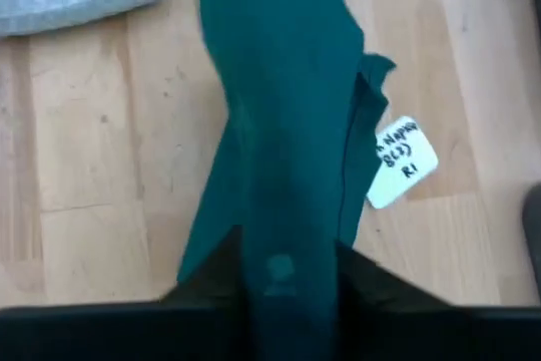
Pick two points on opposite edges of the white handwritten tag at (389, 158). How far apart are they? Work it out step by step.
True size: about 3.2 cm
Edge pixels: (377, 141), (411, 187)
Size in pixels = sqrt((411 - 377)^2 + (187 - 141)^2) = 57 px
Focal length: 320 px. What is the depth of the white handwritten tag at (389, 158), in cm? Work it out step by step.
Depth = focal length * true size / size in pixels = 320 * 3.2 / 57 = 18.0 cm
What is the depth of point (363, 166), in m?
0.175
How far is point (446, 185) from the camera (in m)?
0.186
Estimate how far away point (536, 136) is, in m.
0.198
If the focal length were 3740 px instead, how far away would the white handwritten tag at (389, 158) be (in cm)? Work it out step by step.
Depth = focal length * true size / size in pixels = 3740 * 3.2 / 57 = 210.0 cm
